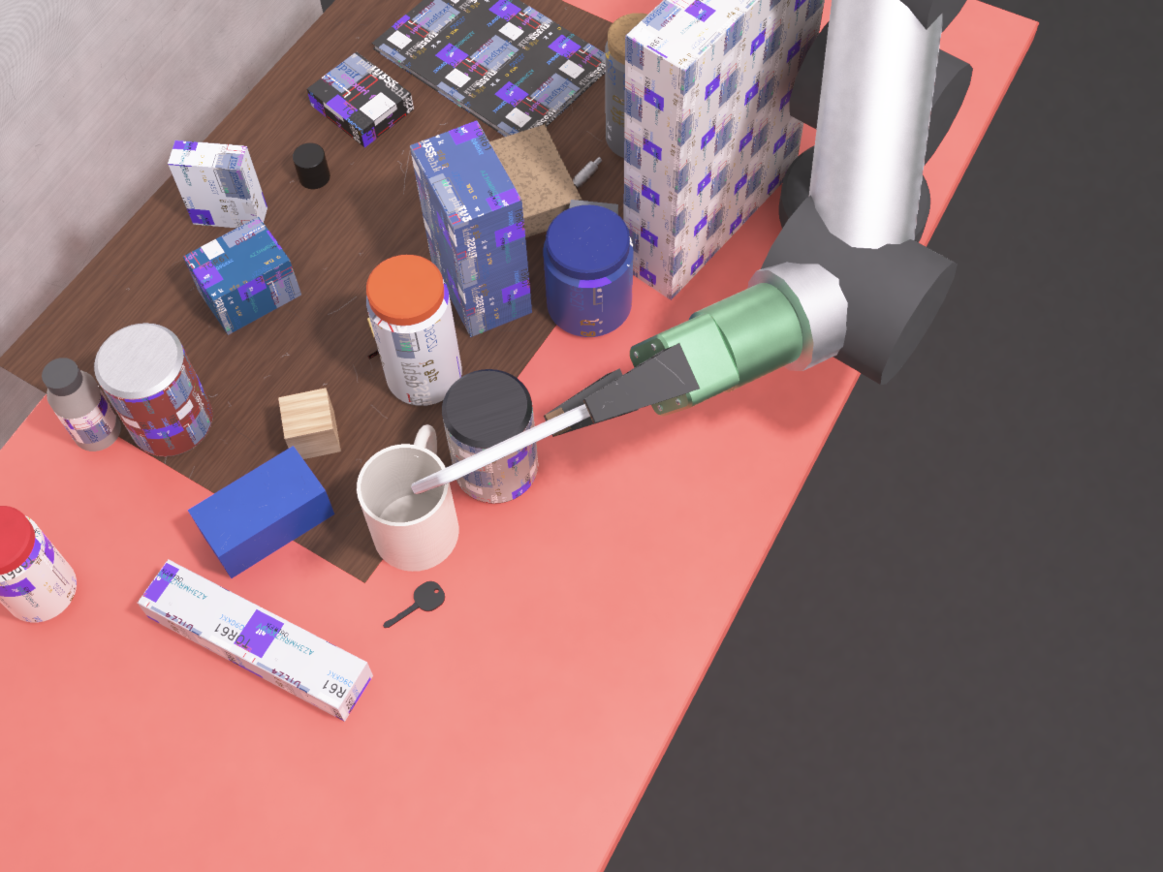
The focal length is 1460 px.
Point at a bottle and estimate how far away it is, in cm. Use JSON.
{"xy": [80, 405], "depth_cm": 123.6}
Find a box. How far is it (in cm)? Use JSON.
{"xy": [361, 99], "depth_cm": 145.3}
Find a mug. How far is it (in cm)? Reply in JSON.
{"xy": [402, 505], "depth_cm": 126.2}
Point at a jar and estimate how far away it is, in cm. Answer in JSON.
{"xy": [414, 328], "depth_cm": 120.1}
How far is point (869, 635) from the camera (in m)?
2.203
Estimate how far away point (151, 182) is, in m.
1.949
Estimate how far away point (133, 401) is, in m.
1.203
